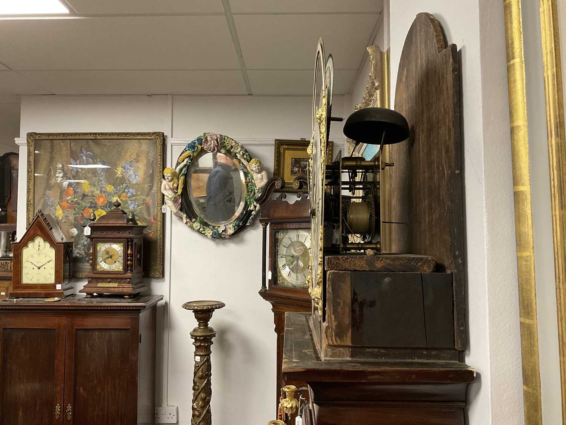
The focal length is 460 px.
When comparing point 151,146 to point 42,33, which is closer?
point 42,33

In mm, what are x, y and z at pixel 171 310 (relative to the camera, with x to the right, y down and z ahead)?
(-827, 730, 3424)

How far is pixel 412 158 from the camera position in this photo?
1.13m

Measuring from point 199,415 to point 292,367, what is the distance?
2.49 meters

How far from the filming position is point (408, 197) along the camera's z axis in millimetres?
1166

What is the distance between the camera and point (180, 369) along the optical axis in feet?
11.2

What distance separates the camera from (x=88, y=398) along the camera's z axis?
2.92 meters

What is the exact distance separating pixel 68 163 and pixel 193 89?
1.10 metres

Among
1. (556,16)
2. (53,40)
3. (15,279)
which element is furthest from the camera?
(15,279)

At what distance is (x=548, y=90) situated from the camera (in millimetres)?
676

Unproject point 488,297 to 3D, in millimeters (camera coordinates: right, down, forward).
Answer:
(350, 145, 784)

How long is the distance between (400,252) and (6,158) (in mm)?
3798

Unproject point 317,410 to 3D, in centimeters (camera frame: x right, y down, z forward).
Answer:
(7, 38, 88)

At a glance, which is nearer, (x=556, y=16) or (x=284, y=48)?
(x=556, y=16)

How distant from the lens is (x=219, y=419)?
3.38 m

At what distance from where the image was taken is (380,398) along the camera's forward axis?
0.86 m

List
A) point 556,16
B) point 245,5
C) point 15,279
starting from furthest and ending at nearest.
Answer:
point 15,279
point 245,5
point 556,16

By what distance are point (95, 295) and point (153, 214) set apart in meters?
0.70

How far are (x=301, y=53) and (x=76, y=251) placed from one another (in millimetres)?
2193

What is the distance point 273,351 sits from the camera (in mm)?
3391

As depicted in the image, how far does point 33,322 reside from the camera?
2.98 meters

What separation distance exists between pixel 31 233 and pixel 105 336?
2.96 ft

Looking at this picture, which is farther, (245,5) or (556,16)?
(245,5)
